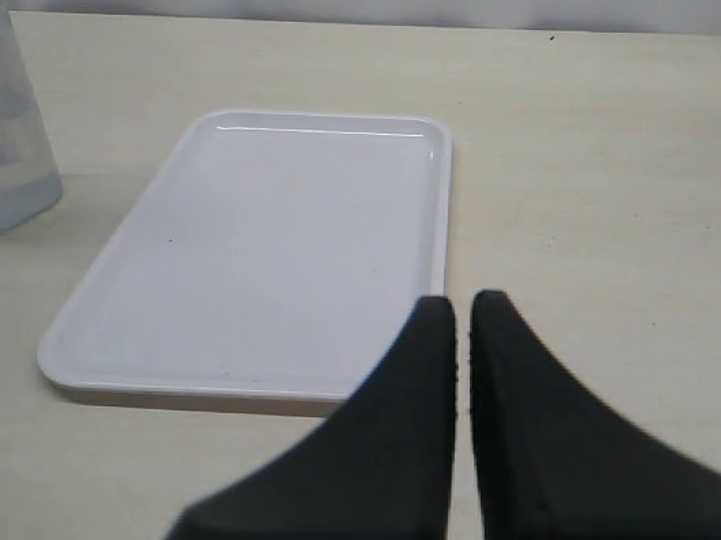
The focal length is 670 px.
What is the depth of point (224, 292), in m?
0.386
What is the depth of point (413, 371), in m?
0.086
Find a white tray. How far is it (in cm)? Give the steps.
Position in the image: (277, 252)
Edges: (106, 248), (444, 263)
Size in pixels = sqrt((444 - 106)^2 + (263 - 248)^2) = 338 px
Actual size: about 20.1 cm
Depth = focal length * actual size / size in pixels = 670 * 20.1 / 338 = 39.8 cm
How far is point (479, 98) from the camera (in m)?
0.596
